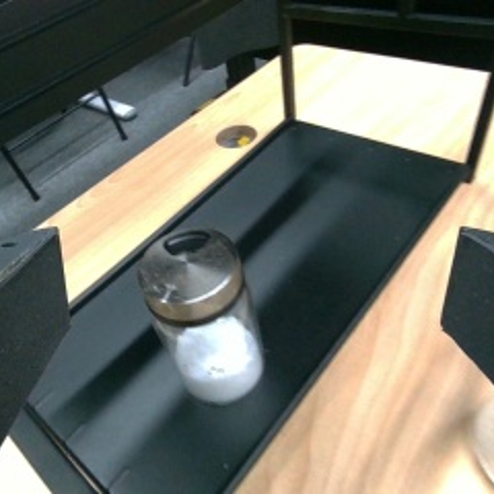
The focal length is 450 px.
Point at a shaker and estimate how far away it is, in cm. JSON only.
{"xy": [192, 274], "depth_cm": 21.7}
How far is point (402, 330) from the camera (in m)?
0.29
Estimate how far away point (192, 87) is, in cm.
219.4
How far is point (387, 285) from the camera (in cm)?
31.4
